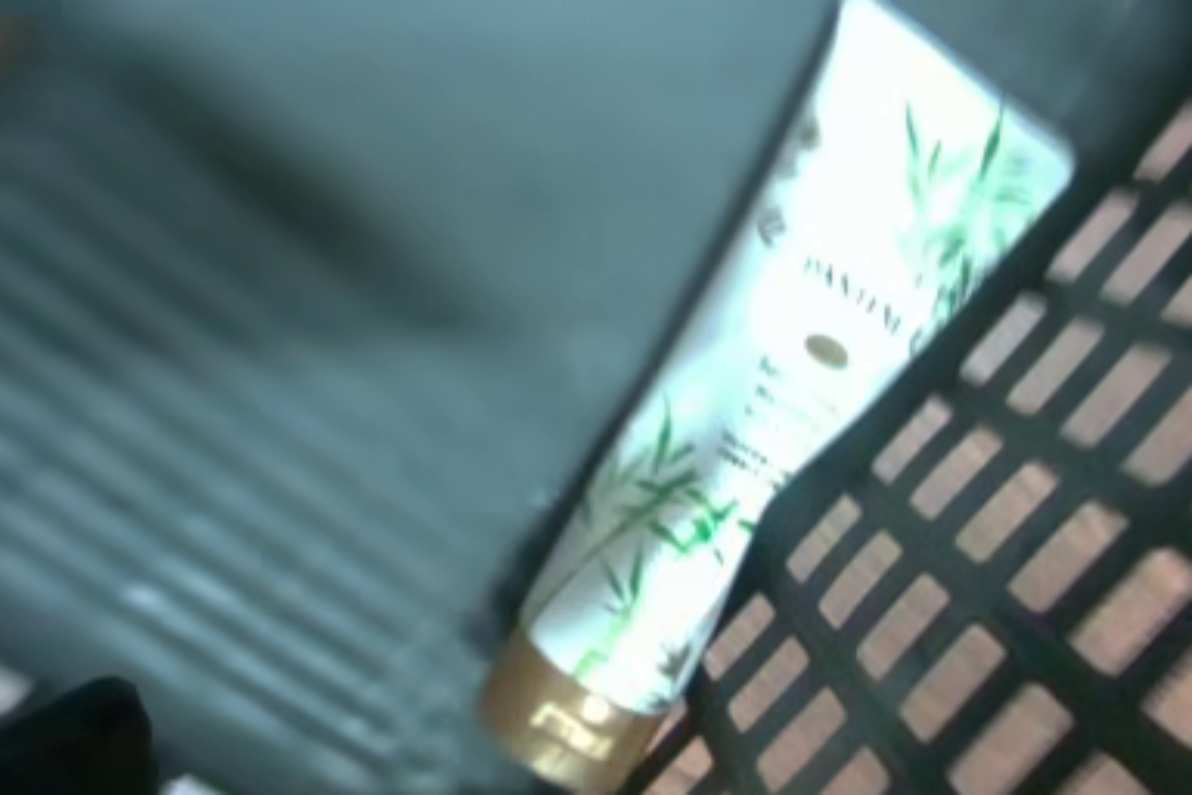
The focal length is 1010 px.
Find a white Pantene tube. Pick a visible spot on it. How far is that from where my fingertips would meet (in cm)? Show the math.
Where the fingertips would meet: at (652, 736), depth: about 9.5 cm
White Pantene tube: at (917, 175), depth: about 26.2 cm
Ahead = object depth - fingertip depth = 26.2 - 9.5 = 16.7 cm
Right of the fingertips: about 6.7 cm
Down from the fingertips: about -8.7 cm
Total distance = sqrt(ahead^2 + right^2 + down^2) = sqrt(16.7^2 + 6.7^2 + (-8.7)^2) = 20.0 cm
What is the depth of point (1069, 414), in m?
0.236
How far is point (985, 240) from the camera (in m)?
0.269
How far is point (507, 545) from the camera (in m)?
0.290
